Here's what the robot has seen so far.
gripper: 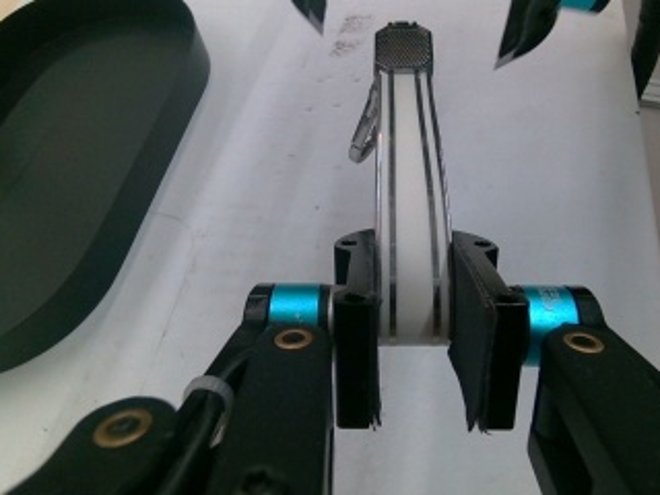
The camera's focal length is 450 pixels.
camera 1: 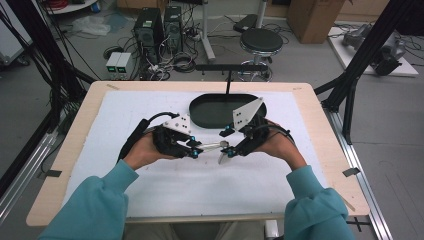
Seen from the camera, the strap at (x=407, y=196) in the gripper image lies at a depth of 90 mm.
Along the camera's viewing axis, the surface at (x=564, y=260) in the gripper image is 241 mm out.
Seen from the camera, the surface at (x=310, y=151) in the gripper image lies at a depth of 297 mm.
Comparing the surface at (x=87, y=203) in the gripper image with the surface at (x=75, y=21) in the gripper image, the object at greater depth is the surface at (x=75, y=21) in the gripper image.
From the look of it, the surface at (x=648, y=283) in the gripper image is 228 mm from the camera.
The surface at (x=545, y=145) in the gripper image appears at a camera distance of 279 mm.
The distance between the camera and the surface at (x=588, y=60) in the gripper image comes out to 309 mm.
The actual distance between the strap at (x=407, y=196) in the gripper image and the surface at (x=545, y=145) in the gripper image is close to 233 mm.
